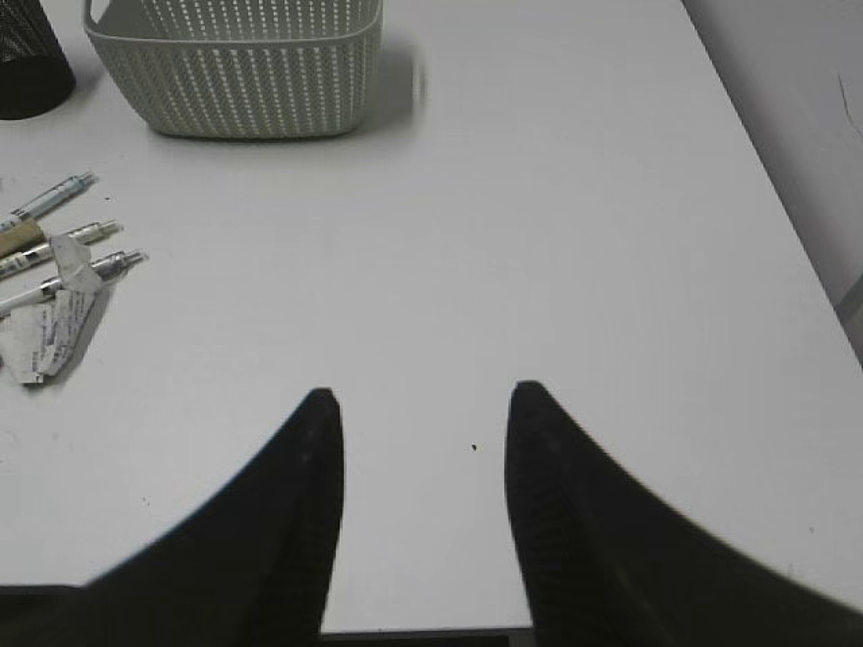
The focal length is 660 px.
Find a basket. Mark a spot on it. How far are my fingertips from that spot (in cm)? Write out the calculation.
Where the fingertips would meet: at (428, 437), depth ≈ 12.1 cm
Basket: at (228, 68), depth ≈ 45.2 cm
Ahead = object depth − fingertip depth = 45.2 − 12.1 = 33.1 cm
Right of the fingertips ≈ -13.9 cm
Down from the fingertips ≈ -18.2 cm
Distance = √(ahead² + right² + down²) = √(33.1² + (-13.9)² + (-18.2)²) = 40.2 cm
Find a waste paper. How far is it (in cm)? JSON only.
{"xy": [47, 332], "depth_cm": 39.6}
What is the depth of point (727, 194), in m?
0.476
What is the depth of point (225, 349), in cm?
39.7
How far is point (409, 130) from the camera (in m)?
0.523
